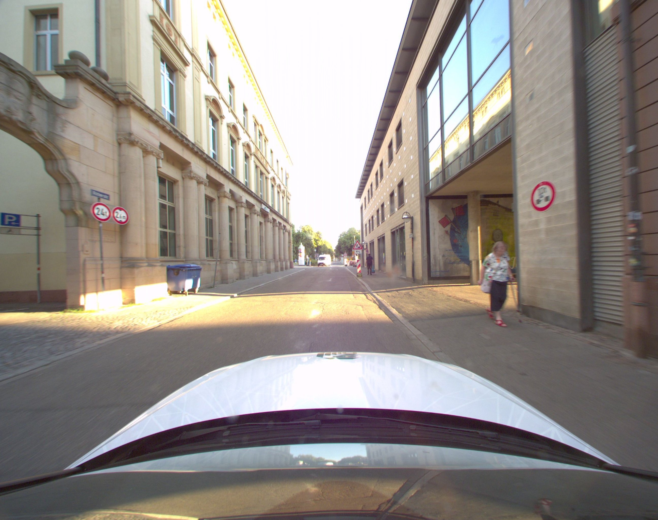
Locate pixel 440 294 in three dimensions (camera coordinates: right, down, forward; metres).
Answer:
(3.85, 1.30, 8.90)

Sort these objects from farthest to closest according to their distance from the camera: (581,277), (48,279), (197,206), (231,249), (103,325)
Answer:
1. (231,249)
2. (197,206)
3. (48,279)
4. (103,325)
5. (581,277)

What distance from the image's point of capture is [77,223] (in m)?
7.36

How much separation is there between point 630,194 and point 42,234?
1524 centimetres

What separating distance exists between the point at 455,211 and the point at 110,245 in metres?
13.9

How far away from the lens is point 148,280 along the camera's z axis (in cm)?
921

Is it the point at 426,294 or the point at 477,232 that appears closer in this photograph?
the point at 426,294

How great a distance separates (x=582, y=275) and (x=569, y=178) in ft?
5.48

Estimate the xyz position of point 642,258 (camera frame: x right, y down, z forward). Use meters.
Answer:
(4.11, 0.00, 3.27)

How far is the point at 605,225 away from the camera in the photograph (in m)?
3.98

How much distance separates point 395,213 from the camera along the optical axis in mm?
16881

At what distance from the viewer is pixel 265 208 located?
2464 centimetres

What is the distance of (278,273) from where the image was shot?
27.1 m

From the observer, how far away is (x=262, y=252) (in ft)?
85.3

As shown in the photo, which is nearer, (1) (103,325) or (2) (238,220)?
(1) (103,325)

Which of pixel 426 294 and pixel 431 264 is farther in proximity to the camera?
pixel 431 264

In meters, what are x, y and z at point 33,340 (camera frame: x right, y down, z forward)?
(-6.20, 1.67, 5.09)

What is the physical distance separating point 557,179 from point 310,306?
6.79m

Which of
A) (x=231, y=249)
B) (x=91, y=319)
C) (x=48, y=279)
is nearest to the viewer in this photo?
(x=91, y=319)

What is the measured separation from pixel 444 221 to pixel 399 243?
4.48 meters

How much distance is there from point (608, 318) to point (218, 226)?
17.4 metres

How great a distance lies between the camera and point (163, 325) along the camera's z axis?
6.50 m

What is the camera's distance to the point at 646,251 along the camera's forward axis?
3238 mm
